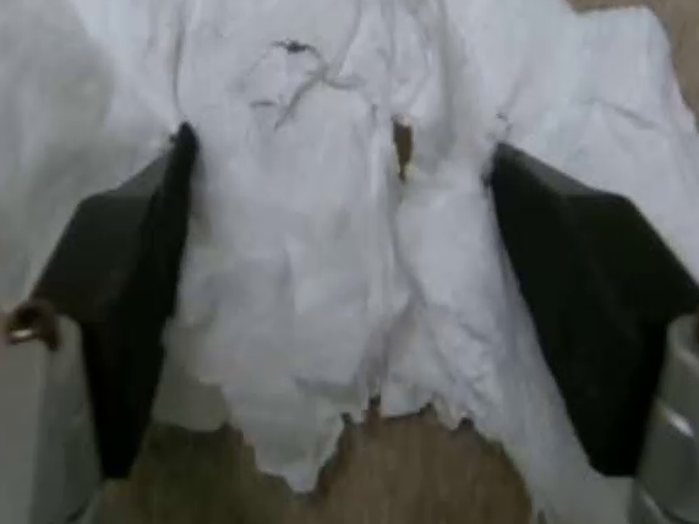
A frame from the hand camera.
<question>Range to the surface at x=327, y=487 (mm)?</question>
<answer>131 millimetres</answer>
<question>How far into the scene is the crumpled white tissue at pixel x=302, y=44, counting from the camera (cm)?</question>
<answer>13.0 centimetres</answer>
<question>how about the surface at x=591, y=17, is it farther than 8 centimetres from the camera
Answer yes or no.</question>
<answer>yes</answer>
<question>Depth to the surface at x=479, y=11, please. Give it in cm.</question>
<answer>13.9 centimetres</answer>
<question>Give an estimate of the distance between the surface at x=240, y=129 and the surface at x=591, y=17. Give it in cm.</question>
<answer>8.3 centimetres</answer>
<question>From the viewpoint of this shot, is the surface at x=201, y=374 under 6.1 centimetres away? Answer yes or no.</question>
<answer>no</answer>
